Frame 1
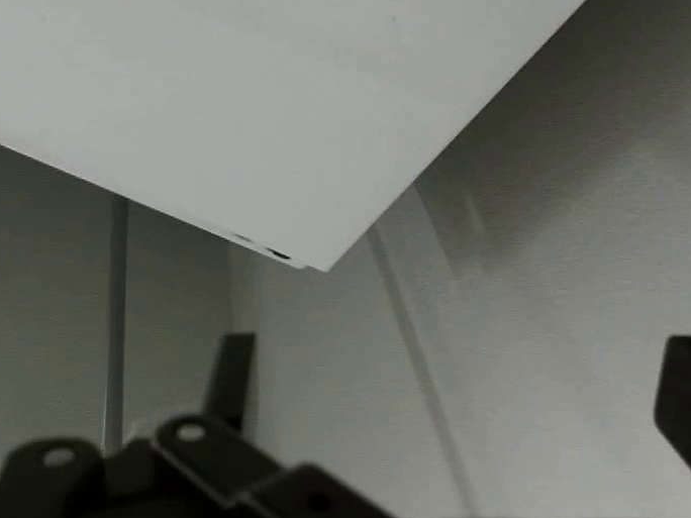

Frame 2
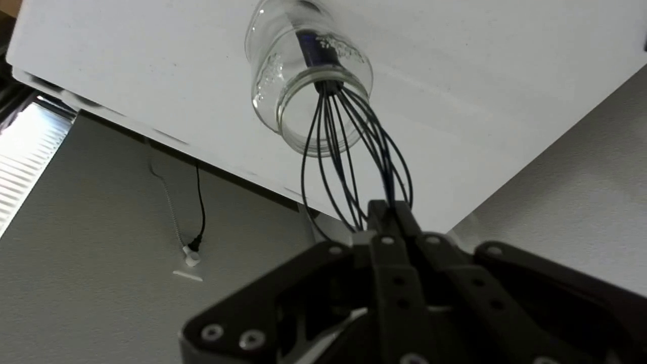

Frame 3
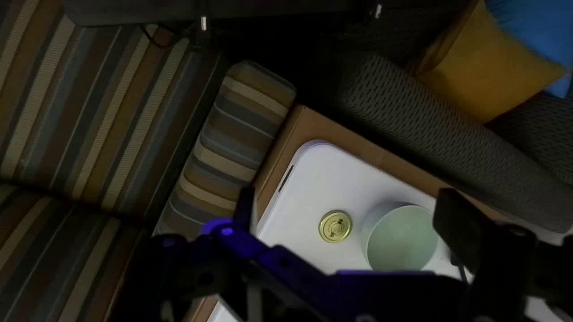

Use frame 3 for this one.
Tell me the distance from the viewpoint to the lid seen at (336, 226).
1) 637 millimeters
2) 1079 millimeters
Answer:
1) 637 millimeters
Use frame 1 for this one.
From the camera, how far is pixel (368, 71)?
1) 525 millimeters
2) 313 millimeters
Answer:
1) 525 millimeters
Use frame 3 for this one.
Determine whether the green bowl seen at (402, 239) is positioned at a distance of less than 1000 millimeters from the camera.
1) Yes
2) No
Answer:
1) Yes
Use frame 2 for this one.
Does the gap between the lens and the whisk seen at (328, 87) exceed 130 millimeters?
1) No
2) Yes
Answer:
2) Yes
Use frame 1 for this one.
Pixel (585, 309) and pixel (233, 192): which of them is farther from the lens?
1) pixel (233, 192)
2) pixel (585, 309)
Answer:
2) pixel (585, 309)
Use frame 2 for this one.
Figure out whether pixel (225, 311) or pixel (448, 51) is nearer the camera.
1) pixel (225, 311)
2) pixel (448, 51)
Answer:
1) pixel (225, 311)
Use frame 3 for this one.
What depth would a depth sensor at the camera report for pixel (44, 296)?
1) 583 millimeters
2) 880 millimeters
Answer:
1) 583 millimeters
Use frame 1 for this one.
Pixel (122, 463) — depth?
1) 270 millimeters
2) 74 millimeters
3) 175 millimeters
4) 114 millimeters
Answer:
4) 114 millimeters
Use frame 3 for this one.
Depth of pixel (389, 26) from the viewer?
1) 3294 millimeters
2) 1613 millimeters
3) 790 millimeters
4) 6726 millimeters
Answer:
3) 790 millimeters
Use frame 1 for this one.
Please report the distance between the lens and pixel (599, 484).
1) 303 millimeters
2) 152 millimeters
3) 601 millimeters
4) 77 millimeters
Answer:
3) 601 millimeters
